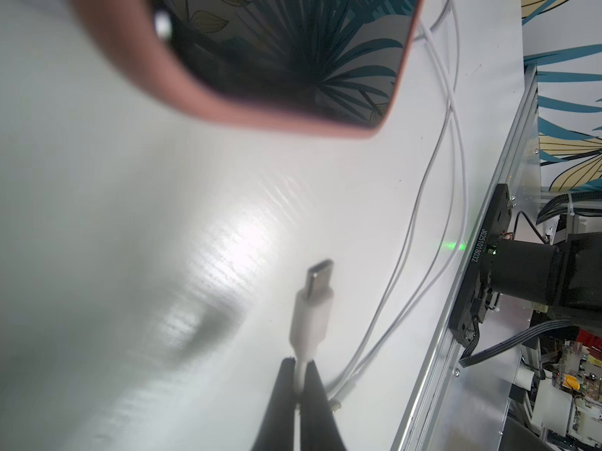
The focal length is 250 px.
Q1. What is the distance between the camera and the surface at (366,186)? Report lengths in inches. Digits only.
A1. 6.0

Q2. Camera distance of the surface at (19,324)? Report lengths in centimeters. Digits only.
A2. 6.5

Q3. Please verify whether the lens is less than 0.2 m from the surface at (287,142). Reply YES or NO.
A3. YES

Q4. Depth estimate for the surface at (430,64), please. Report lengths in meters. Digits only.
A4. 0.186

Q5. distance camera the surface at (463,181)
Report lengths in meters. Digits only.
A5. 0.255

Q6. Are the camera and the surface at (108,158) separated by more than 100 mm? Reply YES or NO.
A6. NO

